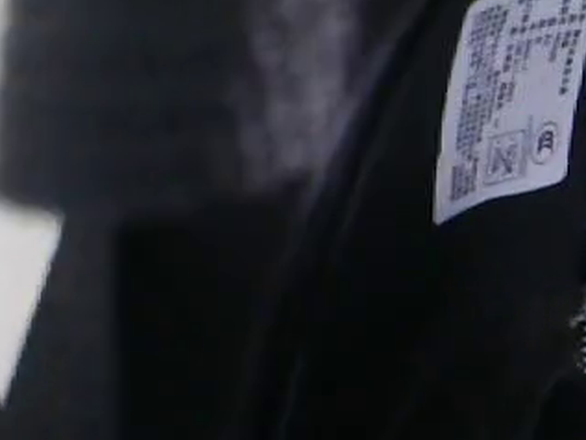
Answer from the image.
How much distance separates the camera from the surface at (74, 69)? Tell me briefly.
The camera is 18.4 cm from the surface at (74, 69).
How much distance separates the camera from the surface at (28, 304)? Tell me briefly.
The camera is 19.5 cm from the surface at (28, 304).
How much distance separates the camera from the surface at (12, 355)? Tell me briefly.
The camera is 19.8 cm from the surface at (12, 355).
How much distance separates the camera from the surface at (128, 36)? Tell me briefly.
The camera is 18.4 cm from the surface at (128, 36).
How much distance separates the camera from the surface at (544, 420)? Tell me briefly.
The camera is 11.5 cm from the surface at (544, 420).
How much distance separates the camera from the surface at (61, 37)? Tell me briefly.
The camera is 18.3 cm from the surface at (61, 37).
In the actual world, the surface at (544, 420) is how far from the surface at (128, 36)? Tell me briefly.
That's roughly 11.3 cm.
